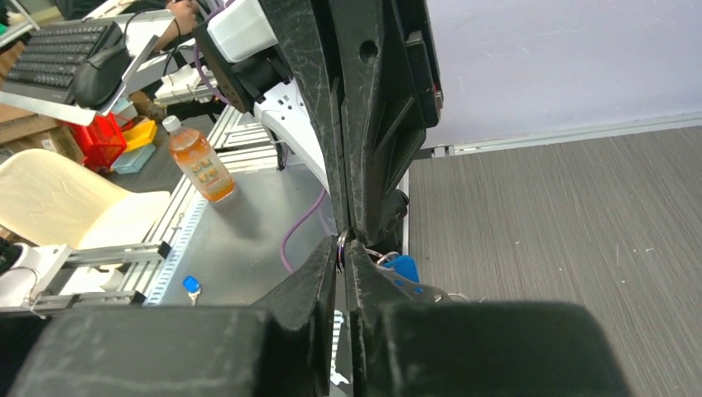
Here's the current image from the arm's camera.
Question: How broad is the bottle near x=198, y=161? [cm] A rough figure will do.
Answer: 8 centimetres

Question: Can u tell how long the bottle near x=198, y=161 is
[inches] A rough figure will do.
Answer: 8 inches

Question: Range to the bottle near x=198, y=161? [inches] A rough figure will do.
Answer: 29 inches

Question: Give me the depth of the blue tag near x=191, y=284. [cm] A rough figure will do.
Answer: 66 centimetres

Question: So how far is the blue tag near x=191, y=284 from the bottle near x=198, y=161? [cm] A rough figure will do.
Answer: 25 centimetres

